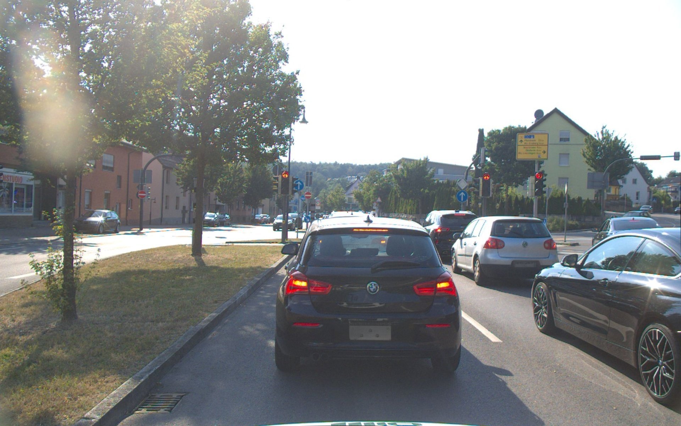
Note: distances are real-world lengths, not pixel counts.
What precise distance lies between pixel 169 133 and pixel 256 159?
2.59m

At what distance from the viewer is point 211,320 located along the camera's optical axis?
7.38 meters

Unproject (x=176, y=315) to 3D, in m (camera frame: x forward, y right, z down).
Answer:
(7.58, -2.25, 1.33)

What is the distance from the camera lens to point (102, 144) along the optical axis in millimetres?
7700

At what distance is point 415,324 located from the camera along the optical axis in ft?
15.8

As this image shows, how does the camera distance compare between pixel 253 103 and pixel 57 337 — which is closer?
pixel 57 337

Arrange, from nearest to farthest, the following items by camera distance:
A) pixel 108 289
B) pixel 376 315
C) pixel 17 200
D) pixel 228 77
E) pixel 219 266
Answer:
1. pixel 376 315
2. pixel 108 289
3. pixel 219 266
4. pixel 228 77
5. pixel 17 200

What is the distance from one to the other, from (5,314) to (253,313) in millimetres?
3287

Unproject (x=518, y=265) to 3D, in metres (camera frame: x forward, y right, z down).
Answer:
(11.95, 3.60, 1.10)

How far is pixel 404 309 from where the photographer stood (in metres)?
4.88

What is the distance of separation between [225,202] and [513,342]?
237 feet

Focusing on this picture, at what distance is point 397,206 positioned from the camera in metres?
75.4

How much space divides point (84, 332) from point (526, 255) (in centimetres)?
876

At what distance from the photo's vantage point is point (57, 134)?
22.4ft

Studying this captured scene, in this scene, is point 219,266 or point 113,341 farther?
point 219,266

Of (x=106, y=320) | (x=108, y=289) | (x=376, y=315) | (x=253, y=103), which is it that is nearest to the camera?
(x=376, y=315)

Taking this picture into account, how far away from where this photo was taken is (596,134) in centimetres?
5975

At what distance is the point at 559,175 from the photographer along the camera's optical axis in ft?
226

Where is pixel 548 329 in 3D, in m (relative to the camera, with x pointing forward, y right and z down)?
(7.45, 2.63, 1.49)

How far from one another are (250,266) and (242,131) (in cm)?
420

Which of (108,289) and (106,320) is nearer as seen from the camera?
(106,320)

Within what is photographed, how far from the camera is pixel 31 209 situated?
36793 millimetres

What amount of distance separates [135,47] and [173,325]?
10.1ft
